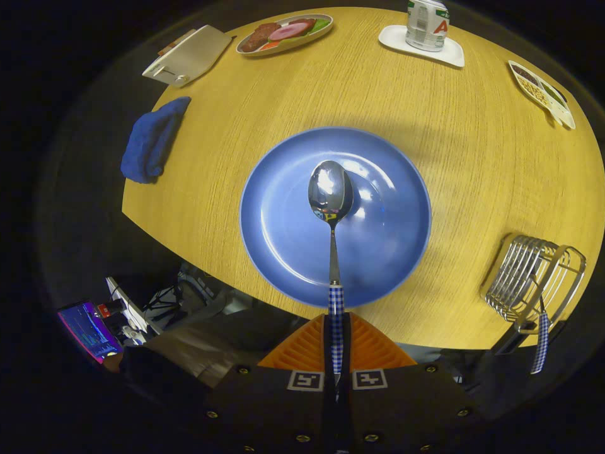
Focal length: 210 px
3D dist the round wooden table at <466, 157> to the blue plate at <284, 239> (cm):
24
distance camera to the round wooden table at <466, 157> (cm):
17
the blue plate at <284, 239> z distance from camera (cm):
24
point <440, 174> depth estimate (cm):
18
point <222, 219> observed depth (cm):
28
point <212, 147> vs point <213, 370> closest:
point <213, 370>
